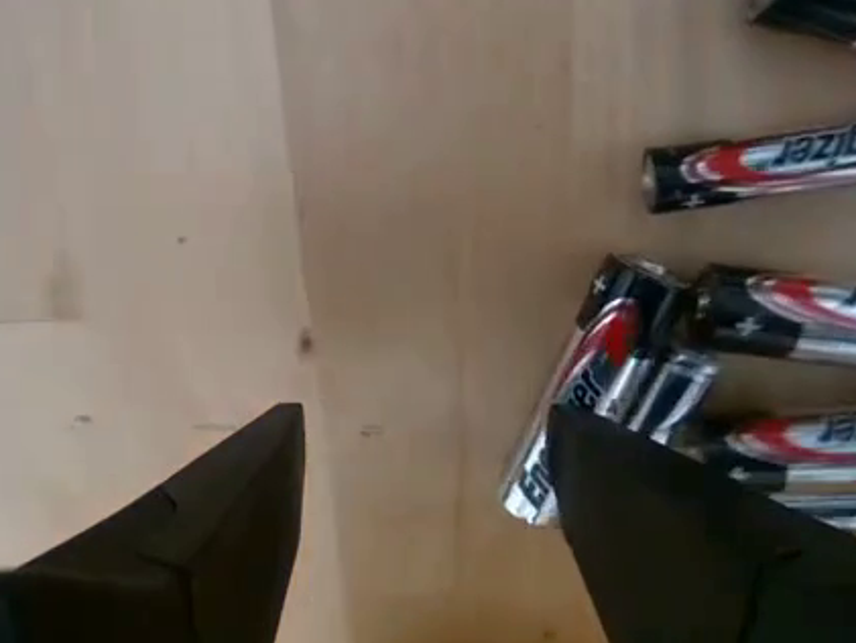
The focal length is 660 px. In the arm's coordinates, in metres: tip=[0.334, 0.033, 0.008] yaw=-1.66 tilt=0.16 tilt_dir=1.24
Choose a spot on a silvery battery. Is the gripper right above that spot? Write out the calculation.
Silvery battery: at (592, 379)
Where the gripper would land: (449, 395)
Gap right in the image ≈ 0.024 m
Gap up in the image ≈ 0.007 m
Image right, in the arm's axes = (cos(yaw), sin(yaw)) = (cos(-1.66), sin(-1.66)) = (-0.089, -0.996)
Image up, in the arm's axes = (-sin(yaw), cos(yaw)) = (0.996, -0.089)
Move = gap right × image right + gap up × image up = 0.024 × (-0.089, -0.996) + 0.007 × (0.996, -0.089) = (0.005, -0.025) m
Target = tip + move = (0.334, 0.033) + (0.005, -0.025) = (0.339, 0.008) m
Distance to move = √(0.005² + (-0.025)²) = 0.025 m
Lined up (within 0.02 m)? 0.025 ≥ 0.02, so no
